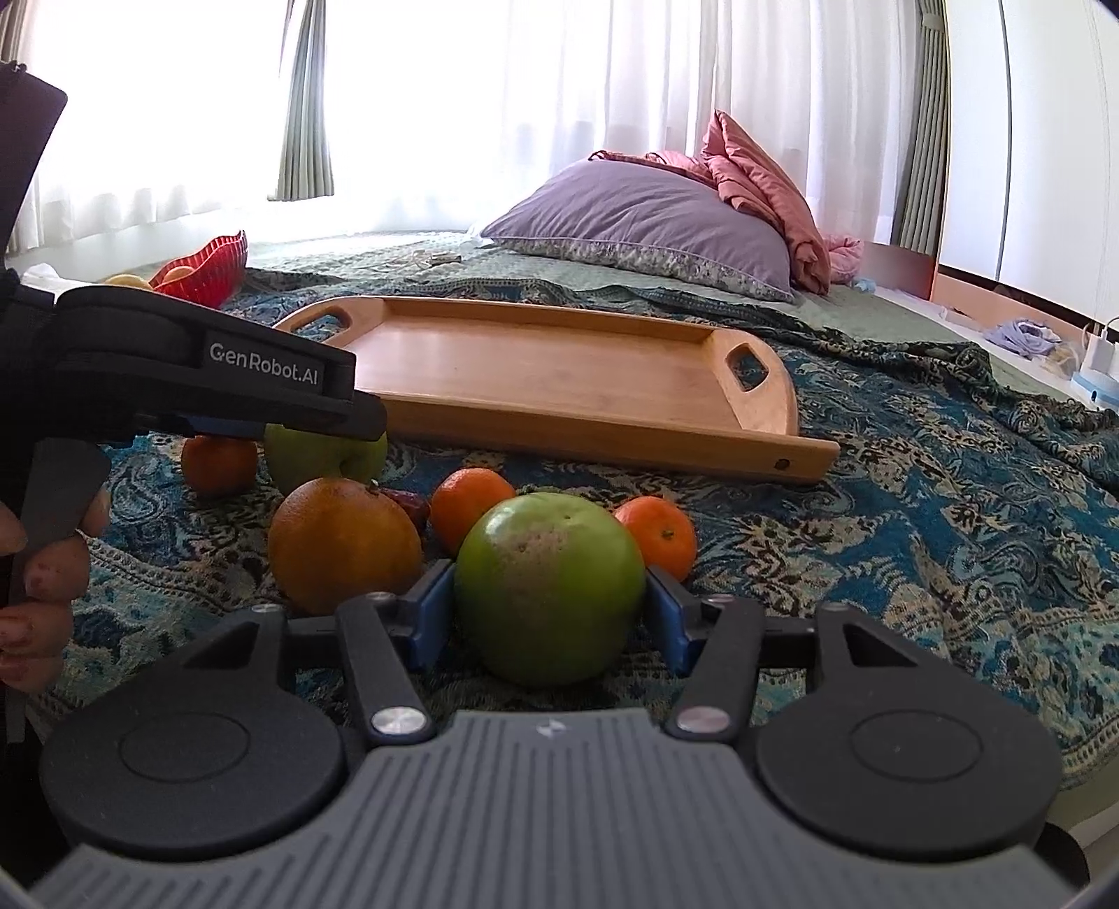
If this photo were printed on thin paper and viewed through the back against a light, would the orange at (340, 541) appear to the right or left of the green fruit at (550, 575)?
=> right
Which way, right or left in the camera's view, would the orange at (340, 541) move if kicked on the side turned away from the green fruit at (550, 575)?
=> right
